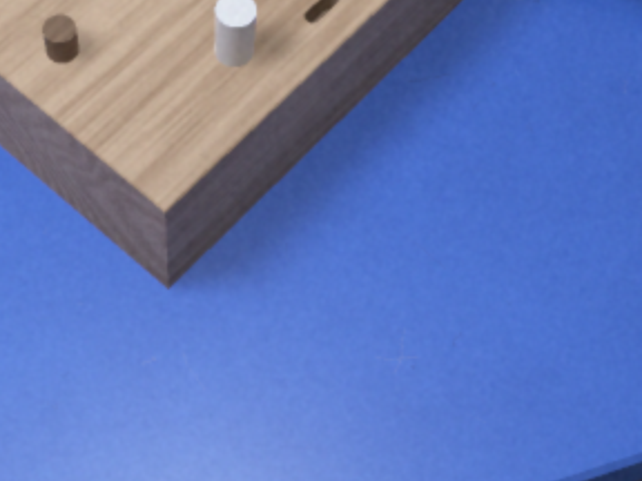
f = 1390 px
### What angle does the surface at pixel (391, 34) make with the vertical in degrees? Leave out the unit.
0

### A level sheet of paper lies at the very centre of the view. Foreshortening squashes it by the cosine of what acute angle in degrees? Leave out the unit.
26

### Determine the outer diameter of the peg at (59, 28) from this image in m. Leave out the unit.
0.009

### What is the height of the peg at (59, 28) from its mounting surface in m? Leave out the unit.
0.010

